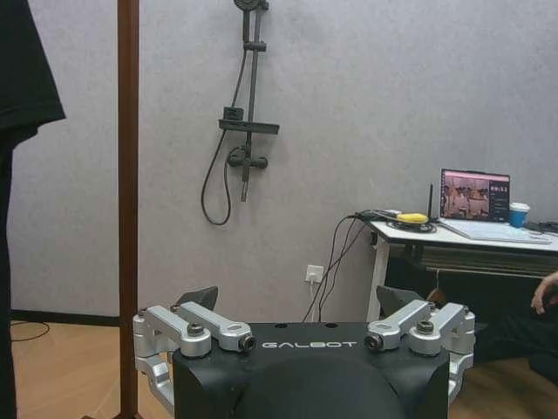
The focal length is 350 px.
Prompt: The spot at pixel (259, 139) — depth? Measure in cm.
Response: About 169.1 centimetres

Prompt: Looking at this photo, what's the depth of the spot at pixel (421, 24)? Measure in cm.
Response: About 160.8 centimetres

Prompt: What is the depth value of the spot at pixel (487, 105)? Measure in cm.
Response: About 167.7 centimetres

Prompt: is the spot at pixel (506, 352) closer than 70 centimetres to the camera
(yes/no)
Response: No

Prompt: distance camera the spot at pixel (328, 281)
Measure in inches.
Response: About 71.6 inches

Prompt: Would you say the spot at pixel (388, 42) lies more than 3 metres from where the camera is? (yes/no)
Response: No

